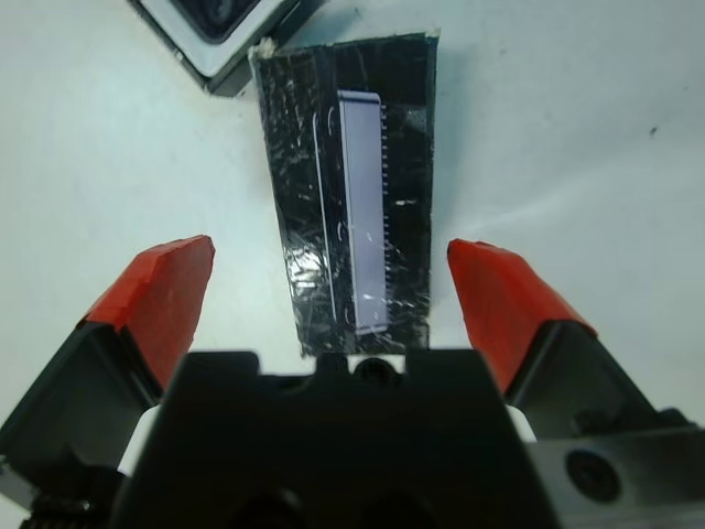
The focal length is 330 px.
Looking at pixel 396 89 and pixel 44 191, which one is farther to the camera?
pixel 44 191

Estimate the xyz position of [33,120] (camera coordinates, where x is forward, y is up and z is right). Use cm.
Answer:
(14.4, 7.0, -13.3)

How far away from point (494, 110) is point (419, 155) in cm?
4.1

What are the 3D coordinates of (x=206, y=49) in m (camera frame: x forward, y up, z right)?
(0.104, 0.072, -0.040)

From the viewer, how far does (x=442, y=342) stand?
167 millimetres

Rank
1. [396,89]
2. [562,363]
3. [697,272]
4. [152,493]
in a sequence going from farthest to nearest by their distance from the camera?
[697,272]
[396,89]
[562,363]
[152,493]

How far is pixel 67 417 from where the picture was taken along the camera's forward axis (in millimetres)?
63

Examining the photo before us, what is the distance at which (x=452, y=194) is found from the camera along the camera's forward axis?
13.5 centimetres

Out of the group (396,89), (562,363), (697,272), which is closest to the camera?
(562,363)

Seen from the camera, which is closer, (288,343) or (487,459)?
(487,459)

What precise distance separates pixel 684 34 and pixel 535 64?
0.05 meters

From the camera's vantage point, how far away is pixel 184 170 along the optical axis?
14.5 centimetres

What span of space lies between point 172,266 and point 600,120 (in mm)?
154

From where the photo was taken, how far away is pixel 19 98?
0.14 m

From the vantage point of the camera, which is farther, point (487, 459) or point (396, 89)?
point (396, 89)

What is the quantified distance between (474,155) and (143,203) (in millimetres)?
146

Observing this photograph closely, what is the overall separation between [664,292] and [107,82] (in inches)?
9.89

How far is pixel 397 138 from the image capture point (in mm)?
105

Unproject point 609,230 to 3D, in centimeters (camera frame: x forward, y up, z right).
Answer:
(13.3, 1.9, 11.3)

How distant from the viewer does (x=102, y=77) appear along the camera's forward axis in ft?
0.44

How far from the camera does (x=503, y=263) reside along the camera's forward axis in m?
0.09

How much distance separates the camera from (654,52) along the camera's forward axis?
0.347 ft

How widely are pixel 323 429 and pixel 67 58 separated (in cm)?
17.5
